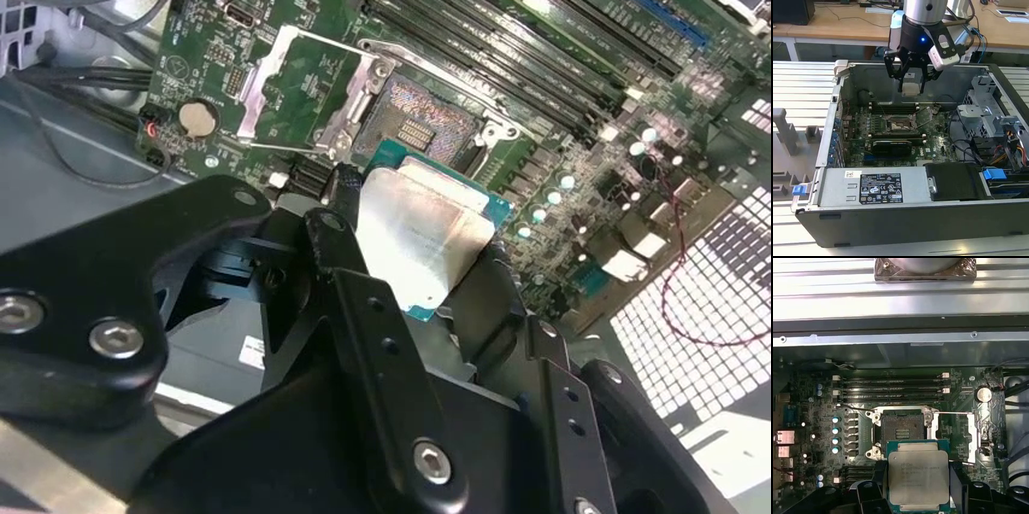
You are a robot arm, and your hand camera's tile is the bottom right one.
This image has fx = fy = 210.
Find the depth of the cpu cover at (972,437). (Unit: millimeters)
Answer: About 241 millimeters
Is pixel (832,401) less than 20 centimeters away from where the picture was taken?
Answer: No
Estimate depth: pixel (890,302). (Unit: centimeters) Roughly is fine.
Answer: About 28 centimeters
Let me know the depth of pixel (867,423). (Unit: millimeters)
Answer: About 294 millimeters
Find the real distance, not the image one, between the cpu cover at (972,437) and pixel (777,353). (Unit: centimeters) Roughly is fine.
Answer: About 23 centimeters
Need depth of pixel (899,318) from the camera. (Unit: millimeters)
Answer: About 151 millimeters
